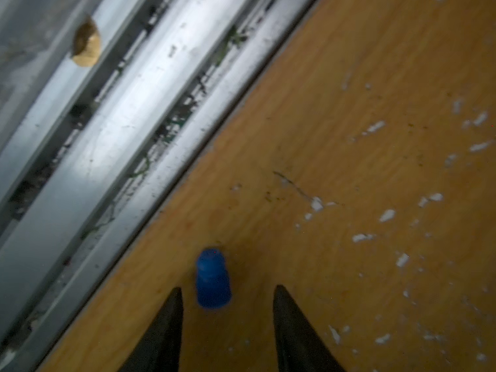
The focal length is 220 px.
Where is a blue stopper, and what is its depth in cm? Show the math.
Pixel: (213, 292)
Endpoints: (196, 280), (228, 277)
Size in the image = sqrt((228 - 196)^2 + (280 - 277)^2) = 32 px
Real size ≈ 1.5 cm
Depth = focal length * real size / size in the image = 220 * 1.5 / 32 = 10.3 cm
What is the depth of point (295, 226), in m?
0.11
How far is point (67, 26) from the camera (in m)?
0.08
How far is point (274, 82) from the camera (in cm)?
10.1
